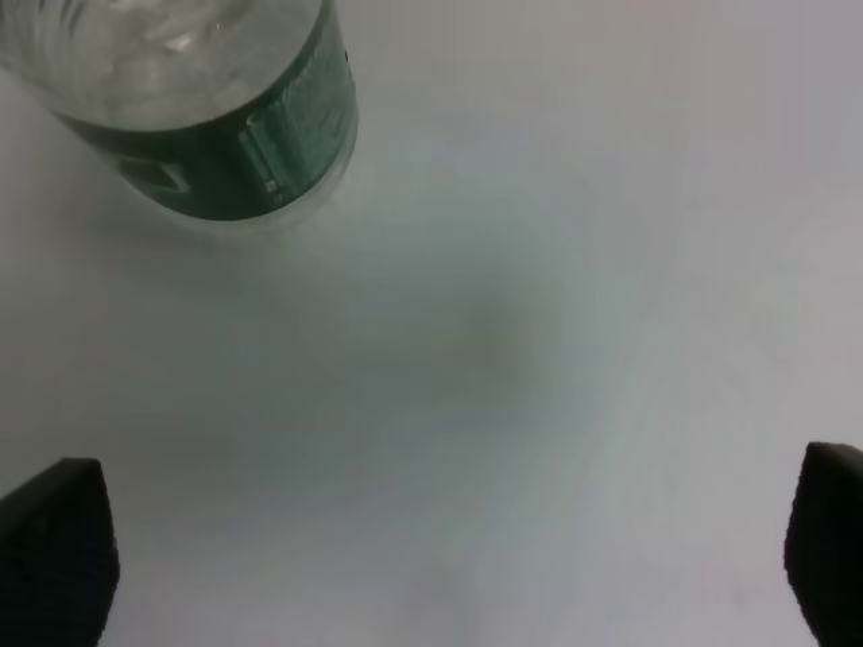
Taken left-right from the claw, the bottle is located 3.6 cm to the left.
In the eye-in-hand camera, the up/down gap between the gripper's aim and the bottle is 5.9 cm up.
The fingertips would draw even with the bottle after a forward move of 2.9 cm.
